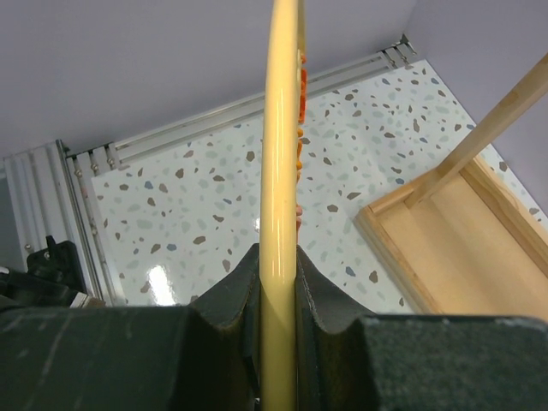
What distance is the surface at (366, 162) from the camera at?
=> ~24.0 inches
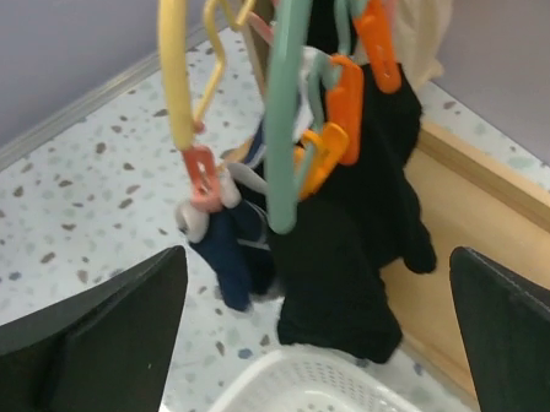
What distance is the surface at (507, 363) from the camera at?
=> ~4.0 inches
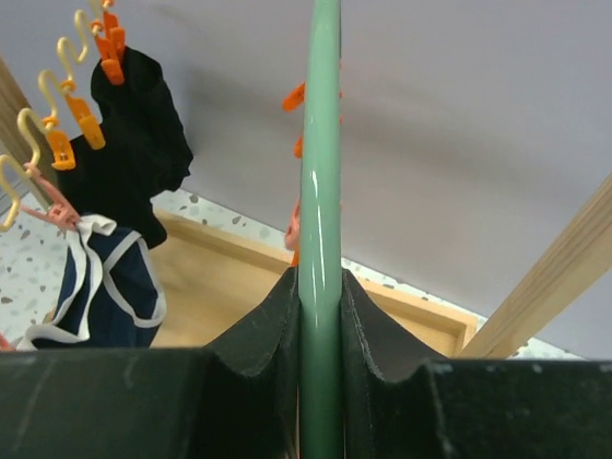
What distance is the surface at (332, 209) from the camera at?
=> ~4.7 inches
